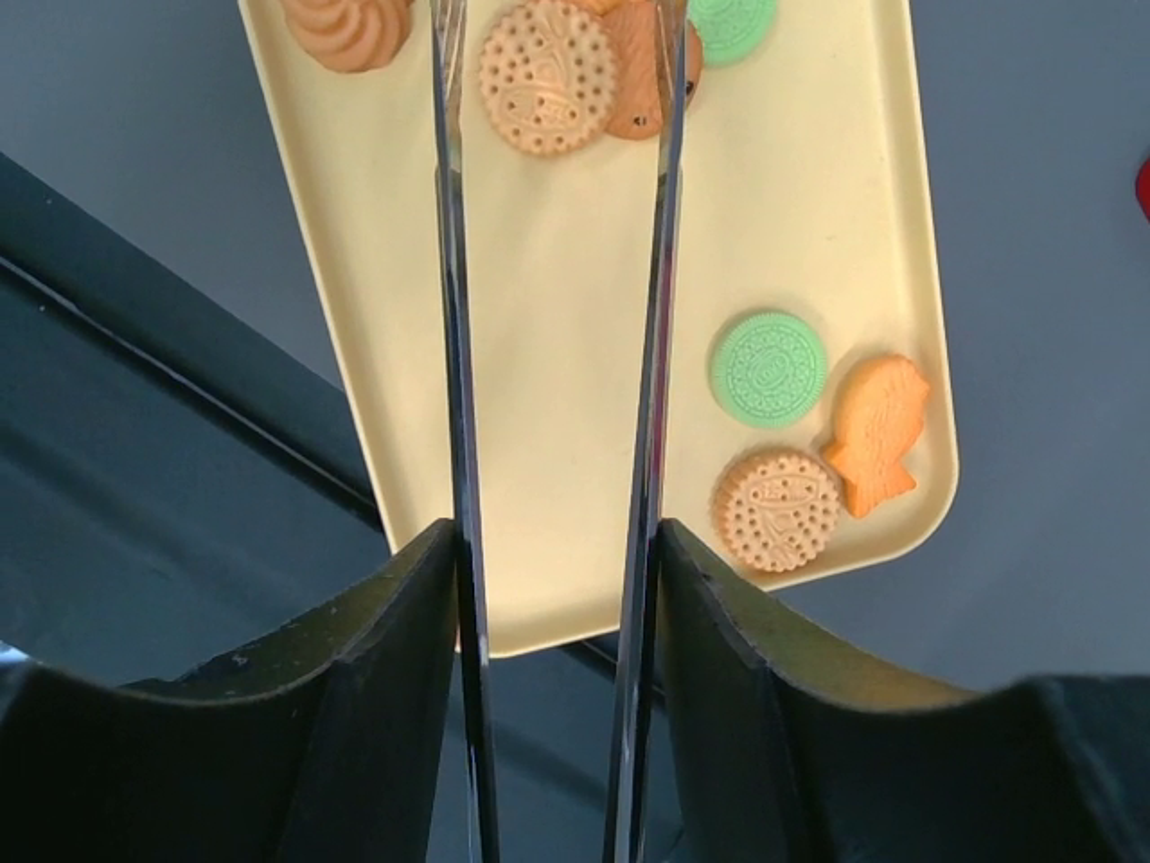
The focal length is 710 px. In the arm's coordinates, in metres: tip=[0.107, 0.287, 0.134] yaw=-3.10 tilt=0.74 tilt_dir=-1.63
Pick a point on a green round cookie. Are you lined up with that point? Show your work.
Green round cookie: pixel (768, 364)
Spot straight below the gripper: (533, 446)
Gap right in the image ≈ 0.087 m
Gap up in the image ≈ 0.031 m
Image right, in the arm's axes = (cos(yaw), sin(yaw)) = (cos(-3.10), sin(-3.10)) = (-0.999, -0.042)
Image up, in the arm's axes = (-sin(yaw), cos(yaw)) = (0.042, -0.999)
Move = gap right × image right + gap up × image up = 0.087 × (-0.999, -0.042) + 0.031 × (0.042, -0.999) = (-0.086, -0.035) m
New position = tip + move = (0.107, 0.287) + (-0.086, -0.035) = (0.021, 0.252) m
Length of the move = √((-0.086)² + (-0.035)²) = 0.093 m
Lined up (within 0.02 m)? 0.093 ≥ 0.02, so no
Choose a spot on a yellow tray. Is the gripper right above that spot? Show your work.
Yellow tray: pixel (804, 160)
Spot straight below the gripper: (533, 446)
Gap right in the image ≈ 0.100 m
Gap up in the image ≈ 0.107 m
Image right, in the arm's axes = (cos(yaw), sin(yaw)) = (cos(-3.10), sin(-3.10)) = (-0.999, -0.042)
Image up, in the arm's axes = (-sin(yaw), cos(yaw)) = (0.042, -0.999)
Move = gap right × image right + gap up × image up = 0.100 × (-0.999, -0.042) + 0.107 × (0.042, -0.999) = (-0.095, -0.111) m
New position = tip + move = (0.107, 0.287) + (-0.095, -0.111) = (0.012, 0.176) m
Length of the move = √((-0.095)² + (-0.111)²) = 0.146 m
Lined up (within 0.02 m)? 0.146 ≥ 0.02, so no
